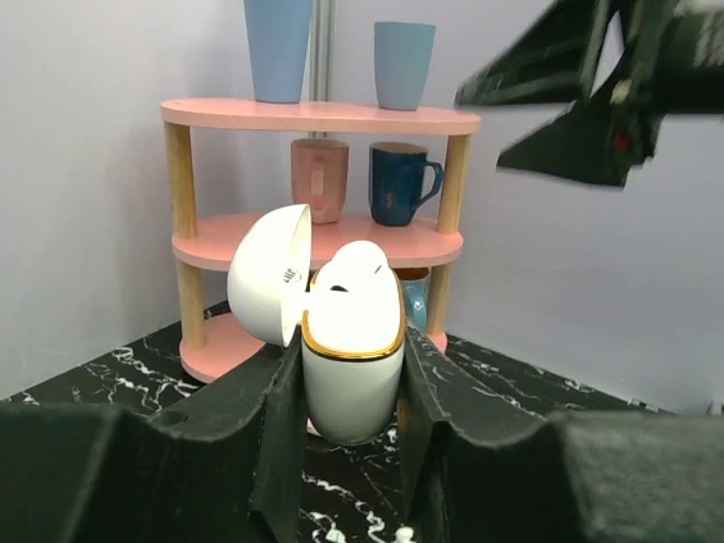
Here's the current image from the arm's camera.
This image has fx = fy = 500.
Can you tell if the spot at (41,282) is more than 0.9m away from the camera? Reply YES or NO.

NO

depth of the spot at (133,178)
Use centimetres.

I'd estimate 68cm.

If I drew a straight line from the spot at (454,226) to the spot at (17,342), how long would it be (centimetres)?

Close to 60cm.

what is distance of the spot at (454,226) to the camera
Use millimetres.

Maybe 720mm.

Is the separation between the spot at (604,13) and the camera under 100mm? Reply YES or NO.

NO

